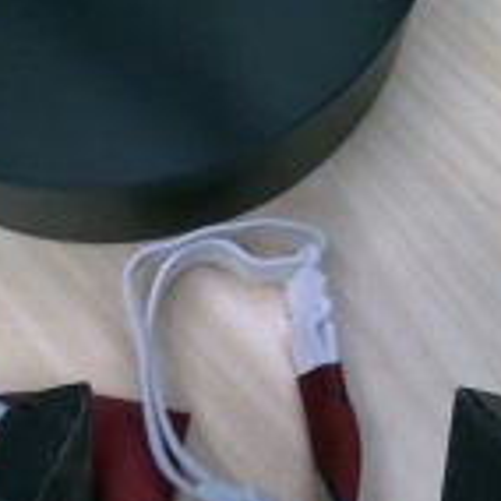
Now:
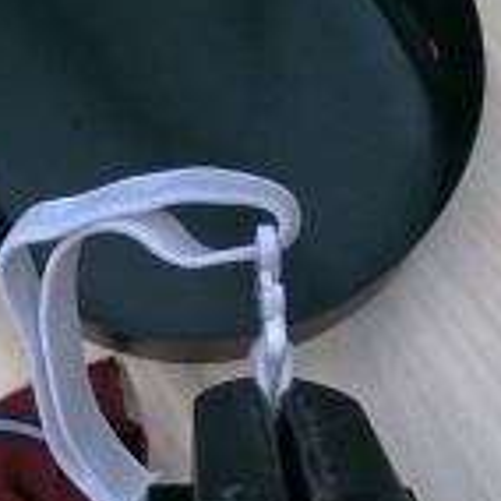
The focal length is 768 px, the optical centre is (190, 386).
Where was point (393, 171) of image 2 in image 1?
out of view
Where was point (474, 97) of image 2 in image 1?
out of view
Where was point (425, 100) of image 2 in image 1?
out of view
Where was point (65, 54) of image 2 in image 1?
out of view
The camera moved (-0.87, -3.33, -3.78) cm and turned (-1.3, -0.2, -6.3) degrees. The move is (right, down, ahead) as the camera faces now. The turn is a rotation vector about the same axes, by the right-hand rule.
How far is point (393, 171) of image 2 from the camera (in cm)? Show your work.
Match in image 1: out of view, so can't triangulate
Depth ~ 22.9 cm
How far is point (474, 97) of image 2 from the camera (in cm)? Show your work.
Match in image 1: out of view, so can't triangulate
Depth ~ 22.3 cm
